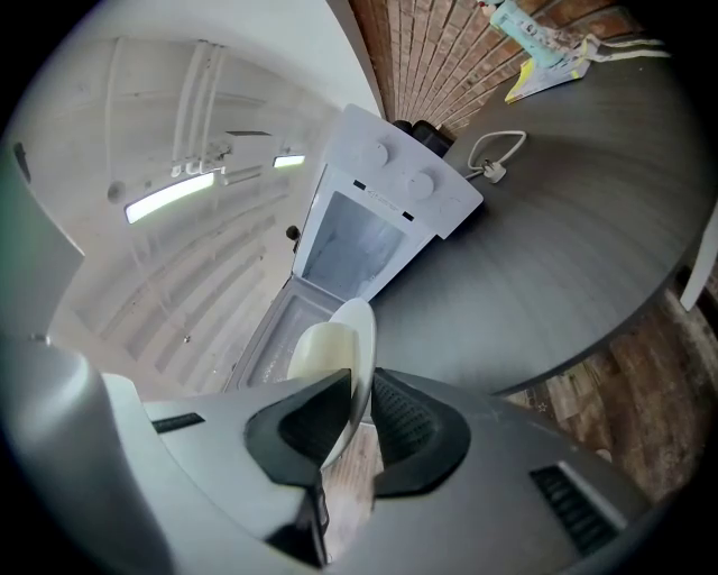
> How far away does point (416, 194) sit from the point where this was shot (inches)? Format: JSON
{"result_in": 8.6}
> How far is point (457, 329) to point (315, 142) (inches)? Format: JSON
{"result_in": 204.9}
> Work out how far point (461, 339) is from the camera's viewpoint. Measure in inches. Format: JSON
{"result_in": 6.7}
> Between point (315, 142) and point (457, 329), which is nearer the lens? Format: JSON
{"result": "point (457, 329)"}
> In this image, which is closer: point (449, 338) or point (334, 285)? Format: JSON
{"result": "point (449, 338)"}
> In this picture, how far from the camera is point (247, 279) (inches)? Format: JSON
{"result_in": 183.8}
